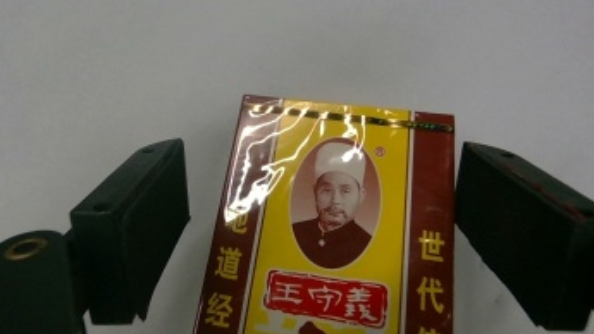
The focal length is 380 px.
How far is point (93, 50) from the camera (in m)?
0.15
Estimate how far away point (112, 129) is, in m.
0.14
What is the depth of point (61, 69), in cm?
14.7
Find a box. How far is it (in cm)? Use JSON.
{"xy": [331, 267], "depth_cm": 9.1}
